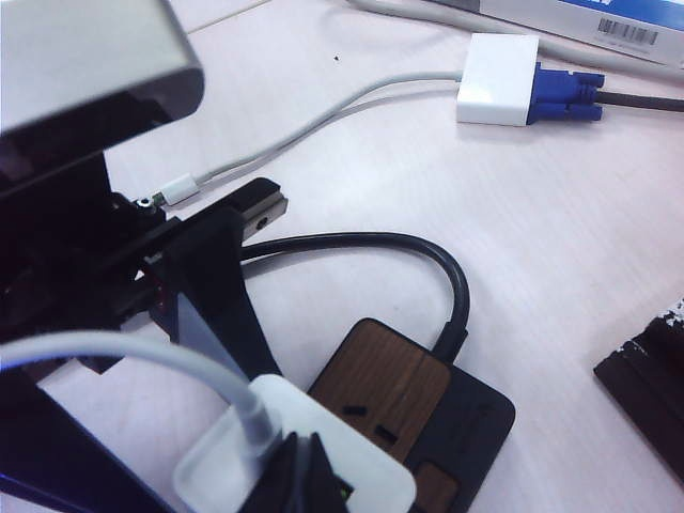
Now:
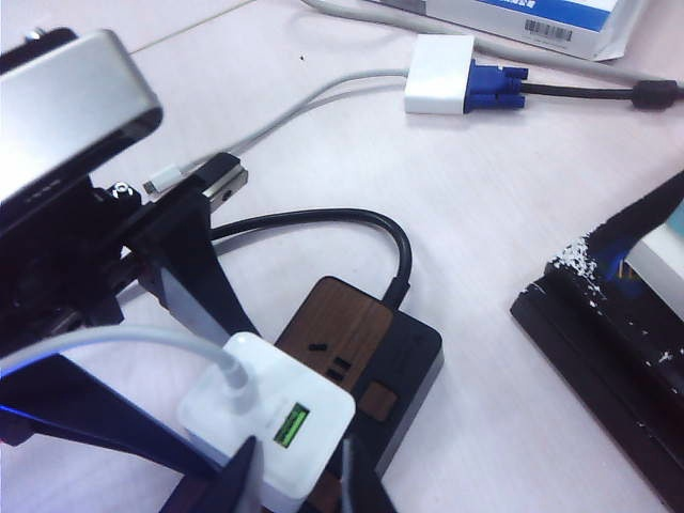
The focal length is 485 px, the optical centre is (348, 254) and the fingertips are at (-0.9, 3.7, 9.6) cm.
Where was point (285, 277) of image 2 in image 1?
[314, 313]
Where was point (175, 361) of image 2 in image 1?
[180, 411]
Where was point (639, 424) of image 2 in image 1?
out of view
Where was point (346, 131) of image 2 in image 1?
[387, 142]
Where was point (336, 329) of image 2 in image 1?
[377, 388]
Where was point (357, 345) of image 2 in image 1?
[405, 411]
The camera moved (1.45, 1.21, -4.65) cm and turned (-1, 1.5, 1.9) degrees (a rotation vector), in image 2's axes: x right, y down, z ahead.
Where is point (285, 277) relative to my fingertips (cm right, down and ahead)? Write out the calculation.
In image 1: (314, 313)
Lens distortion: small
Corrected for the turn = (314, 313) rotated by (1, -1.5, -1.9) degrees = (303, 306)
Disparity in y = 306 − 277 = 29 px
Pixels from centre = 306 − 254 = 52 px
Depth = (focal length × move down − pixels from centre × move ahead) / disparity = (485 × 1.21 − 52 × (-4.65)) / 29 = (586.85 − (-241.8)) / 29 = 828.65 / 29 = 28.6 cm
Right of the camera = (x − centre x) × depth / focal length = (285 − 348) × 28.6 / 485 = -3.7 cm
Down from the camera = (y − centre y) × depth / focal length = (277 − 254) × 28.6 / 485 = 1.4 cm
Offset = (right, down, depth) − fingertips = (-3.7, 1.4, 28.6) − (-0.9, 3.7, 9.6) = (-2.8, -2.3, 19.0) cm
Between the fingers? no
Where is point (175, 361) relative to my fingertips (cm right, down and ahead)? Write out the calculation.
In image 1: (180, 411)
Lens distortion: small
Corrected for the turn = (180, 411) rotated by (1, -1.5, -1.9) degrees = (172, 409)
Disparity in y = 409 − 361 = 48 px
Pixels from centre = 409 − 254 = 155 px
Depth = (focal length × move down − pixels from centre × move ahead) / disparity = (485 × 1.21 − 155 × (-4.65)) / 48 = (586.85 − (-720.75)) / 48 = 1307.6 / 48 = 27.2 cm
Right of the camera = (x − centre x) × depth / focal length = (175 − 348) × 27.2 / 485 = -9.7 cm
Down from the camera = (y − centre y) × depth / focal length = (361 − 254) × 27.2 / 485 = 6.0 cm
Offset = (right, down, depth) − fingertips = (-9.7, 6.0, 27.2) − (-0.9, 3.7, 9.6) = (-8.8, 2.3, 17.6) cm
Between the fingers? no
